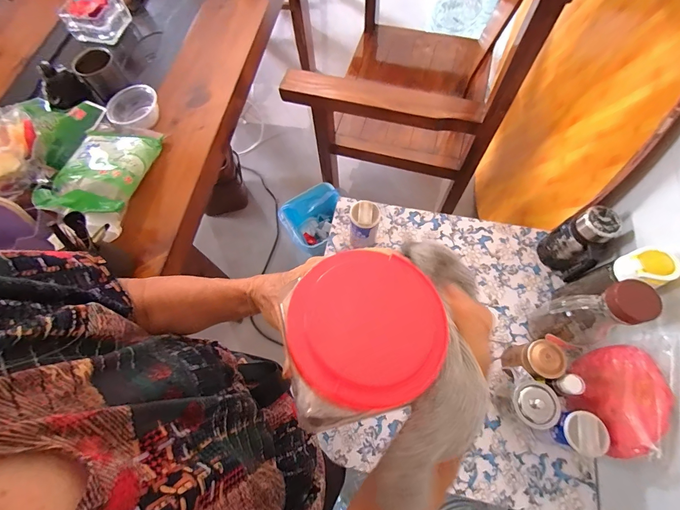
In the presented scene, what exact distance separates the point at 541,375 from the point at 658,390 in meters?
0.151

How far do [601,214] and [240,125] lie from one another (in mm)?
1544

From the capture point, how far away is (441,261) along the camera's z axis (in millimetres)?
237

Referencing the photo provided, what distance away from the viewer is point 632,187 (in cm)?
63.2

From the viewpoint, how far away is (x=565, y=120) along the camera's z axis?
829 millimetres

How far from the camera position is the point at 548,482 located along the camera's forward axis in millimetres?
600

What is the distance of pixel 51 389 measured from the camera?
198 millimetres

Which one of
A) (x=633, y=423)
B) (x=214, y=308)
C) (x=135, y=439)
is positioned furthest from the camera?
(x=633, y=423)

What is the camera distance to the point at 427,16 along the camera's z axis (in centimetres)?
156.9

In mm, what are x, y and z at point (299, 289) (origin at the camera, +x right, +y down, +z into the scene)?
(-25, 21, 202)

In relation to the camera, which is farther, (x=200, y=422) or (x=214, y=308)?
(x=214, y=308)

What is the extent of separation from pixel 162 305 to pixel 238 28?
0.867 m

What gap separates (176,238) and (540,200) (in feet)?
2.966

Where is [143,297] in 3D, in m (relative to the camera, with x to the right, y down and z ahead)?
(-0.202, 0.044, 0.336)

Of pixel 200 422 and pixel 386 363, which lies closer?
pixel 386 363

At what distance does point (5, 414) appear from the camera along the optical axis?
6.85 inches

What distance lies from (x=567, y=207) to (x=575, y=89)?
1.042 ft

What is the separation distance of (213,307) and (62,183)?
0.526 m

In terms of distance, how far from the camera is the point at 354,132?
3.600 feet

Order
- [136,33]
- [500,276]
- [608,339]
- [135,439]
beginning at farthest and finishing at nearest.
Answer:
[136,33], [500,276], [608,339], [135,439]

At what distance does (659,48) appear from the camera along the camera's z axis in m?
0.587

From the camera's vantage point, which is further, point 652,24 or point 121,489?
point 652,24

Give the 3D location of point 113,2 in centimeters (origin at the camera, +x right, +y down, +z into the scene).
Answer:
(-60.0, -66.9, 86.6)
